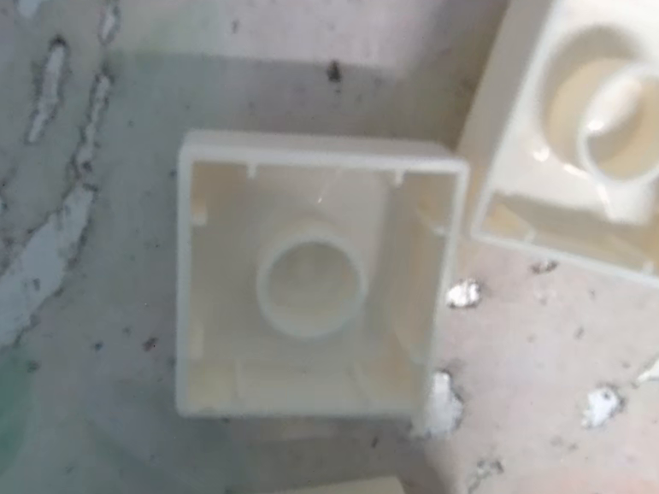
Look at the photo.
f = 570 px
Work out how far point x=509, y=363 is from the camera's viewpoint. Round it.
approximately 9 cm
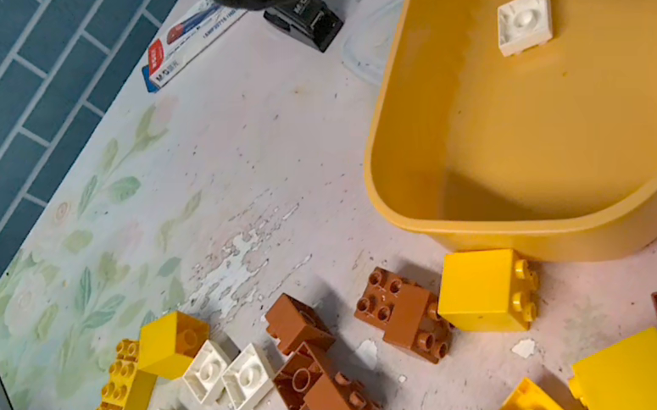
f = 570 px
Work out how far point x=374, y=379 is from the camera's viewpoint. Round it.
approximately 33 cm
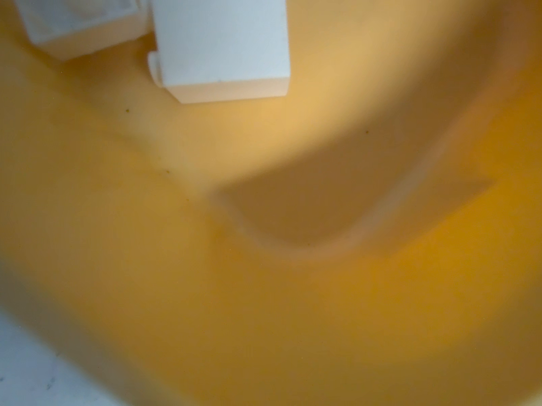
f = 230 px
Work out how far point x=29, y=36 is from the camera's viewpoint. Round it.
approximately 7 cm
